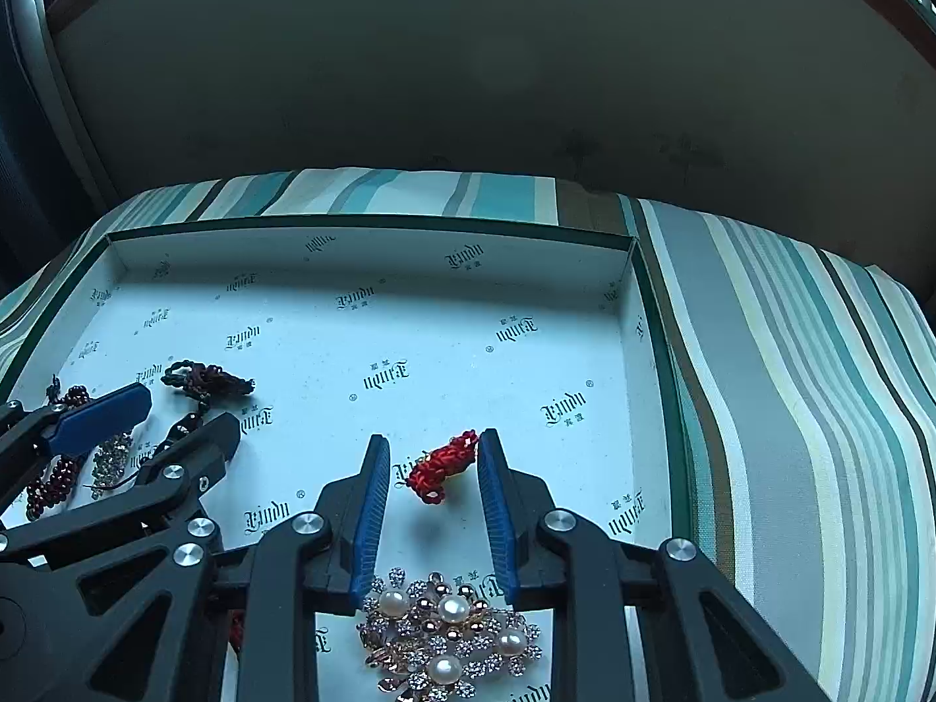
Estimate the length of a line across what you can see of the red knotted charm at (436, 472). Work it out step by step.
Real span ≈ 2.8 cm
Endpoints: (417, 496), (470, 430)
Apparent span = √((470 − 417)² + (496 − 430)²) = 85 px
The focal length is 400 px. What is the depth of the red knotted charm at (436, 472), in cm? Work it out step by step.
Depth = focal length × real span ÷ apparent span = 400 × 2.8 ÷ 85 = 13.2 cm
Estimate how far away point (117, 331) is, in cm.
19.9
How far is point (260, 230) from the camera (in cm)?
19.4
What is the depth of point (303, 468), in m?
0.143
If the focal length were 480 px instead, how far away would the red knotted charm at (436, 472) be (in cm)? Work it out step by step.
Depth = focal length × real span ÷ apparent span = 480 × 2.8 ÷ 85 = 15.8 cm
